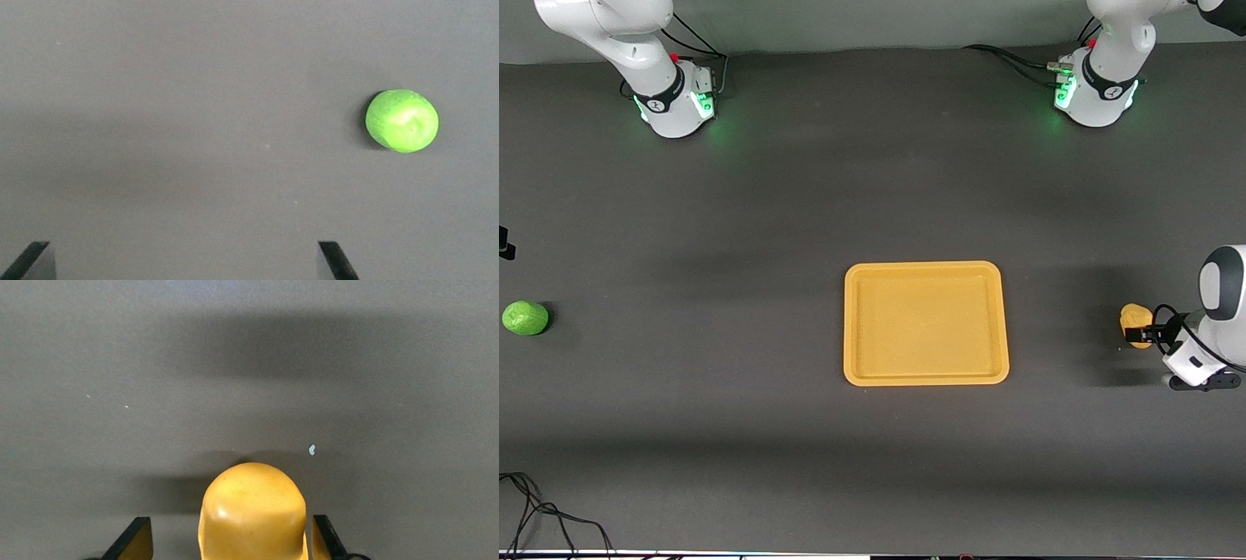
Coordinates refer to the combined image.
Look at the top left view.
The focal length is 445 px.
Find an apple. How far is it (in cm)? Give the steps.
Pixel: (401, 119)
Edge pixels: (368, 103), (435, 137)
Apparent size = √((435 − 368)² + (137 − 103)²) = 75 px
Real size ≈ 8.0 cm
Distance from the camera = focal length × real size ÷ apparent size = 445 × 8.0 ÷ 75 = 47.5 cm
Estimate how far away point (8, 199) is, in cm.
59.1
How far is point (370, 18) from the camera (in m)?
0.526
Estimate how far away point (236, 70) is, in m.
0.544
